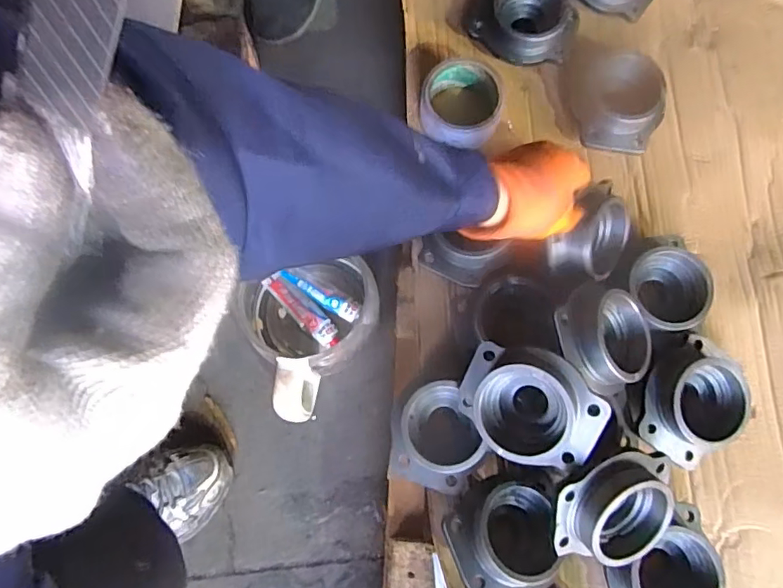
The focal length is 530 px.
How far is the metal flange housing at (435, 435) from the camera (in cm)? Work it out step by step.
Edges: (439, 380), (440, 492)
True size ≈ 11.3 cm
Size in pixels = √((440 - 439)² + (492 - 380)²) = 112 px
Depth = focal length × true size / size in pixels = 530 × 11.3 / 112 = 53.5 cm
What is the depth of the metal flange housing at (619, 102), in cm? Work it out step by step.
Edges: (619, 50), (619, 153)
True size ≈ 11.7 cm
Size in pixels = 153 - 50 = 103 px
Depth = focal length × true size / size in pixels = 530 × 11.7 / 103 = 60.2 cm
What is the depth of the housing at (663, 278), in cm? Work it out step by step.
Edges: (628, 245), (703, 320)
True size ≈ 11.1 cm
Size in pixels = √((703 - 628)² + (320 - 245)²) = 106 px
Depth = focal length × true size / size in pixels = 530 × 11.1 / 106 = 55.5 cm
